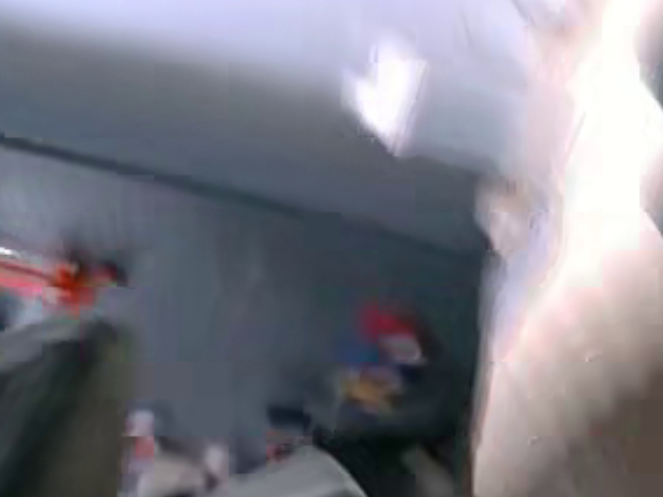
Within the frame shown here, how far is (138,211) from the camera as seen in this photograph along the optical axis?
106.2 centimetres

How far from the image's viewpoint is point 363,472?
242 millimetres

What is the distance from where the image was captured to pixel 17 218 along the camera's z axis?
108.9cm

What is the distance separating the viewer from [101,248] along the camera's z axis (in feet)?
3.685

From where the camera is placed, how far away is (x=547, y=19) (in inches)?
32.39

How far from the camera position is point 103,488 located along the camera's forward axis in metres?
0.085

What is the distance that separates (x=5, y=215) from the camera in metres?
1.086

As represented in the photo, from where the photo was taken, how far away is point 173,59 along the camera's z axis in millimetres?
972
